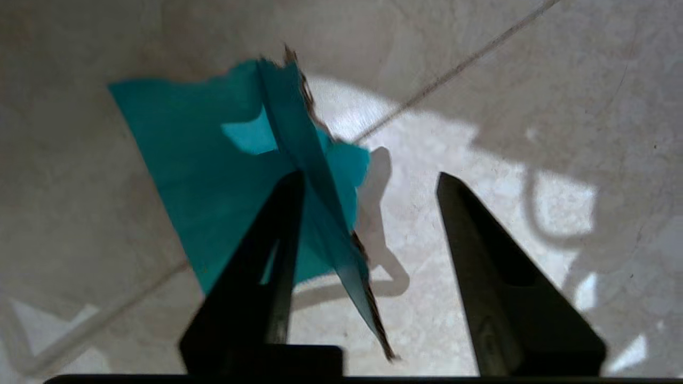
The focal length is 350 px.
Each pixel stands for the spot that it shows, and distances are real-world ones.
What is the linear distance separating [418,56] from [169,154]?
11.8 centimetres

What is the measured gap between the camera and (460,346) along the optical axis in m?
0.206

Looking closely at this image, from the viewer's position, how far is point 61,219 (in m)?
0.148

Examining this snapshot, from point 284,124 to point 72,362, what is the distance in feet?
0.504

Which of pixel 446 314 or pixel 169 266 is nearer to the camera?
pixel 169 266

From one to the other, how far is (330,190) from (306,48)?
61 millimetres

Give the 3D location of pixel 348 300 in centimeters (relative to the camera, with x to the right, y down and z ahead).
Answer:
(0.3, 5.5, 18.4)

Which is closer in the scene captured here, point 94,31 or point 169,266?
point 94,31

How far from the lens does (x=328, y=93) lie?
151mm

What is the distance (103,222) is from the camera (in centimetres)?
15.1

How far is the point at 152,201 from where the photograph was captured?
0.153m

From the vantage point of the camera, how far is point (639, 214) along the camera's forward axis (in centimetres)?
20.4

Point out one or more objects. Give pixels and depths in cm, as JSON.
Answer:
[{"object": "pale floor tiles", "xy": [534, 106], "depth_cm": 17.5}]

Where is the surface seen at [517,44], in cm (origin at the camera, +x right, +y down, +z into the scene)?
(8.5, -7.5, 16.7)

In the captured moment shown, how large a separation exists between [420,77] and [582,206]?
0.123m

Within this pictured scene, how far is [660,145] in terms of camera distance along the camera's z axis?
0.194m

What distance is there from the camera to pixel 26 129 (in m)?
0.137

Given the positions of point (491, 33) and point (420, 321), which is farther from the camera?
point (420, 321)
